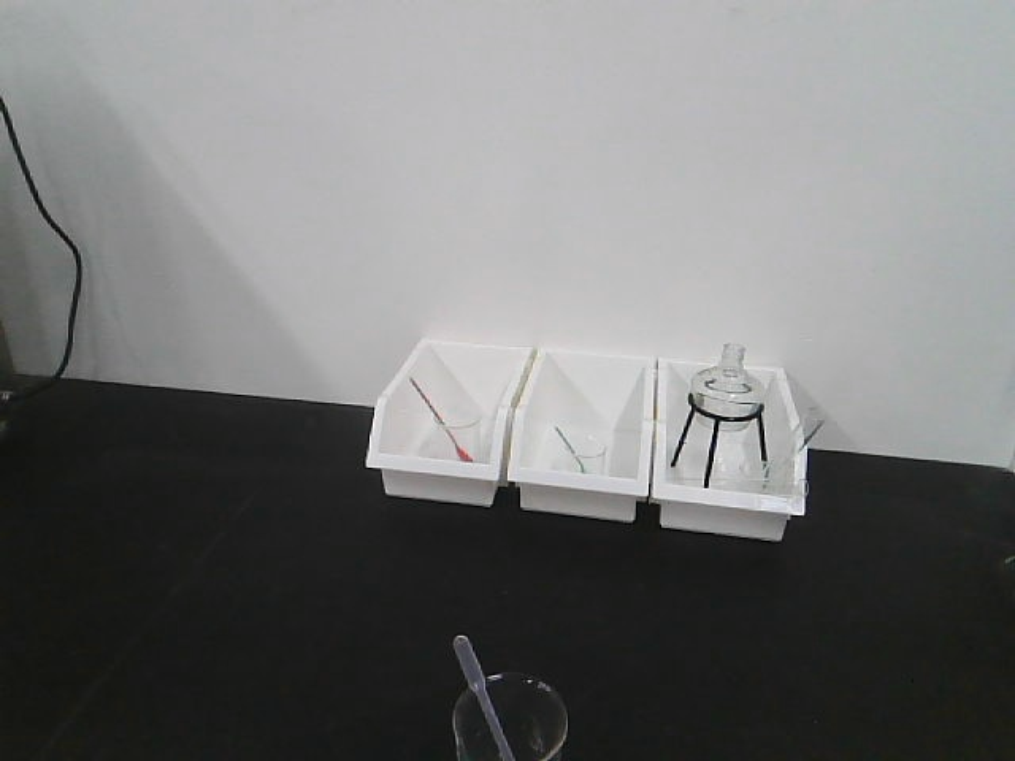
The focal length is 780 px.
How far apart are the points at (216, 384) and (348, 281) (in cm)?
28.2
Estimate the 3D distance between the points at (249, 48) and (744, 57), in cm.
58.8
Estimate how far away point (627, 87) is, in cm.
89.0
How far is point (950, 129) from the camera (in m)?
0.84
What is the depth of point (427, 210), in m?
0.99
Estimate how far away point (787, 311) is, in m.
0.96
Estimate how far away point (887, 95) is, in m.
0.84
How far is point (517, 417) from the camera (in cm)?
88.5
